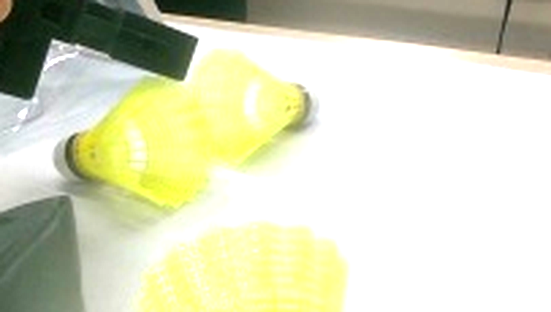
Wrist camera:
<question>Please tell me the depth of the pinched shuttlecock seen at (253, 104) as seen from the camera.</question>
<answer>13.8 inches</answer>
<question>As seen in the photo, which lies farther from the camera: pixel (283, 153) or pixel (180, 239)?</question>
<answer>pixel (283, 153)</answer>
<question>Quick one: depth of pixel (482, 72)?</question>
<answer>17.7 inches</answer>
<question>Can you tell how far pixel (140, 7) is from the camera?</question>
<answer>17.6 inches</answer>
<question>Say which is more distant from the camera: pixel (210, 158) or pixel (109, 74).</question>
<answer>pixel (109, 74)</answer>
